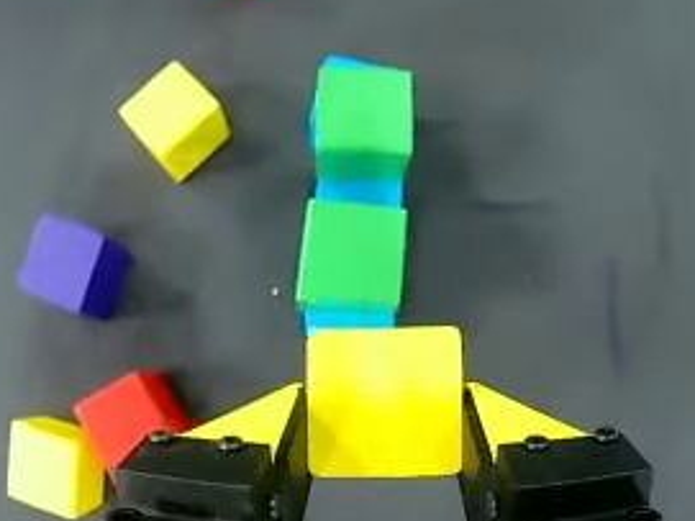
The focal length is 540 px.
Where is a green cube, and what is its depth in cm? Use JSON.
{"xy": [350, 265], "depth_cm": 15.3}
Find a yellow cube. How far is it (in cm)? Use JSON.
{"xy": [178, 121], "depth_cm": 18.9}
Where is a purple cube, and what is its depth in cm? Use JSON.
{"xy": [75, 265], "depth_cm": 16.6}
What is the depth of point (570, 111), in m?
0.248
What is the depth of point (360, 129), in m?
0.166
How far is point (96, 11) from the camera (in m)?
0.231
